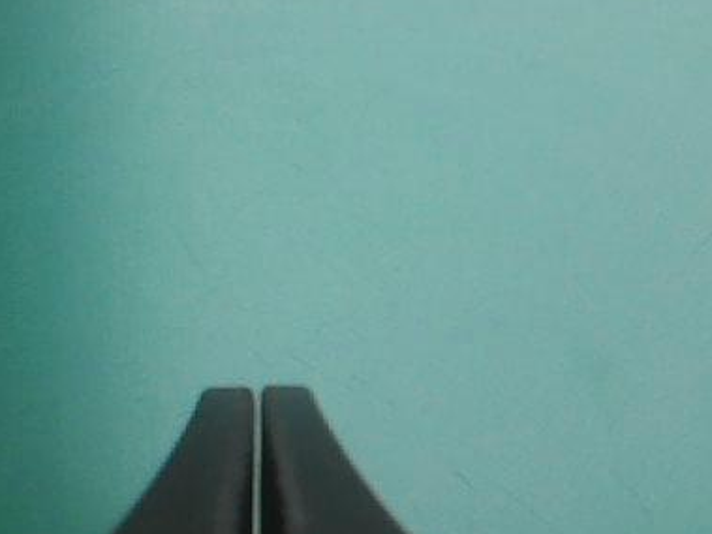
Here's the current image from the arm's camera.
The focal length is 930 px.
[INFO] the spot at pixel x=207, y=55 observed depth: 18 inches
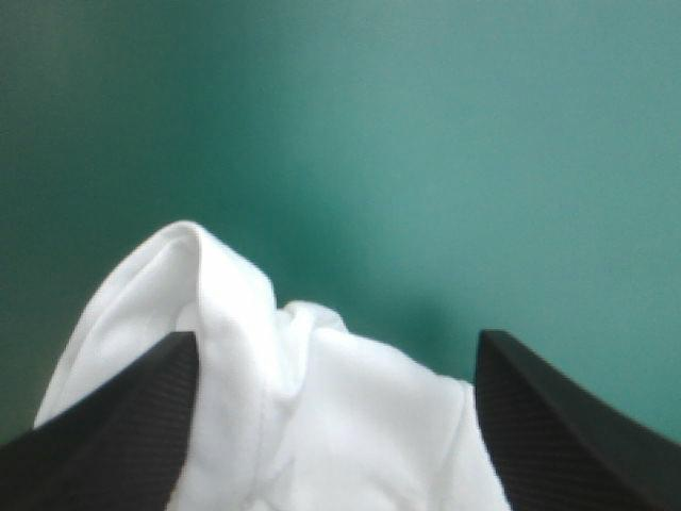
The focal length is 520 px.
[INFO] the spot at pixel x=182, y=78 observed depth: 6 inches
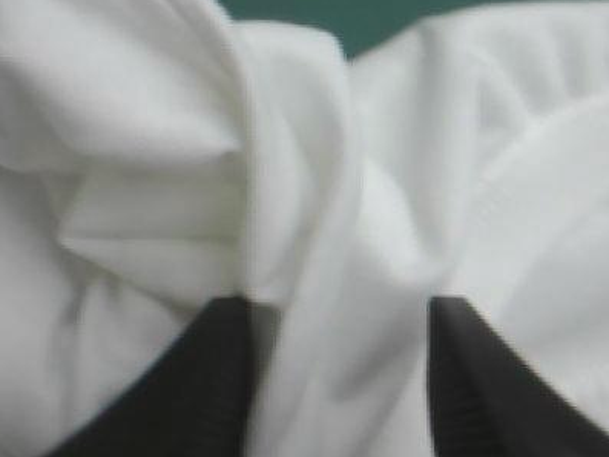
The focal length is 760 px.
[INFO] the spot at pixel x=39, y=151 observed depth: 5 inches
